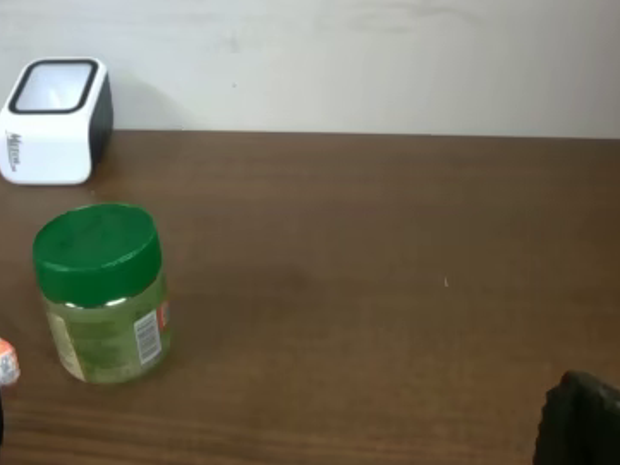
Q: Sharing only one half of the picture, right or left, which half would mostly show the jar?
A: Left
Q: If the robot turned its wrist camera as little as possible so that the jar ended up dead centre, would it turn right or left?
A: Left
